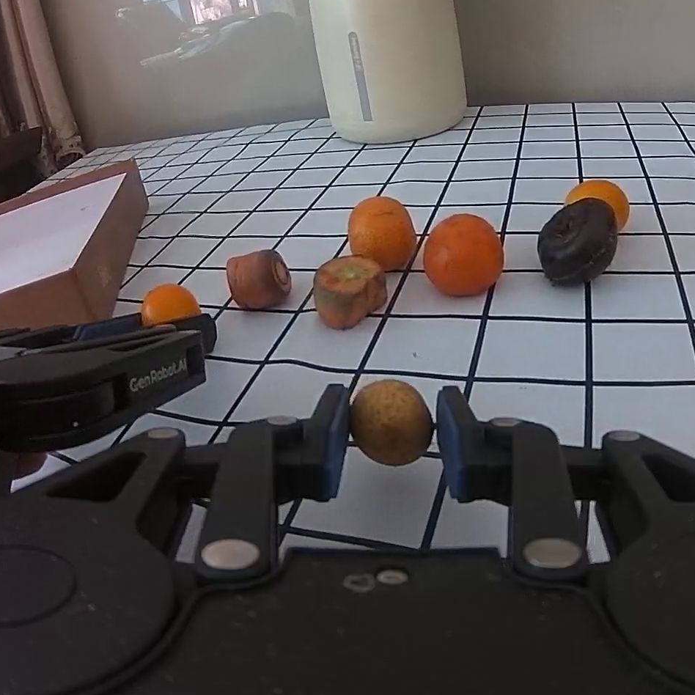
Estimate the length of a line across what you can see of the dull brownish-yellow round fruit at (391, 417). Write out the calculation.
Physical span ≈ 2.1 cm
Edge pixels: (391, 379), (391, 466)
Apparent span = 466 − 379 = 87 px
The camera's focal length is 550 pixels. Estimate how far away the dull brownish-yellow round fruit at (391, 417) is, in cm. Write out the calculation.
Distance from the camera = focal length × physical span / apparent span = 550 × 2.1 / 87 = 13.3 cm
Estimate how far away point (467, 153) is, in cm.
42.9
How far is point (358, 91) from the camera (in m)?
0.45
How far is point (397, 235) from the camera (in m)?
0.27
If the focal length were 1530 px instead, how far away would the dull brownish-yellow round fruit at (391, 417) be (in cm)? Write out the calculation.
Distance from the camera = focal length × physical span / apparent span = 1530 × 2.1 / 87 = 36.9 cm
